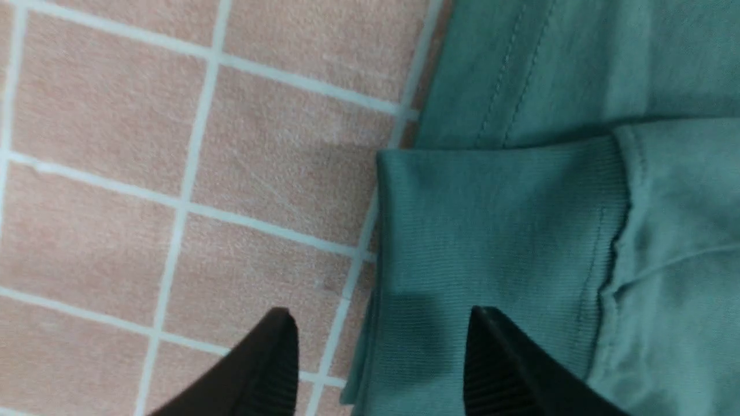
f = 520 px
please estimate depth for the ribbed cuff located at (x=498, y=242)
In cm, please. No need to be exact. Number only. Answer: 14
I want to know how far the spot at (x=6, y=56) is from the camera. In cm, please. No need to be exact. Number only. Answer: 14
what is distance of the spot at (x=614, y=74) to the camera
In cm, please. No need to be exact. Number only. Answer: 13
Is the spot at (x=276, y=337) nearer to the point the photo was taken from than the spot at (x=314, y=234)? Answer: Yep
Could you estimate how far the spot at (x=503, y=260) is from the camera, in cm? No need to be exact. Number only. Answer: 14
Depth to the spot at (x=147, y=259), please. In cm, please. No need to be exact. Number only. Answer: 15
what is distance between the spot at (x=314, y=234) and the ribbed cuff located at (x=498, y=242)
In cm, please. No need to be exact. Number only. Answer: 5
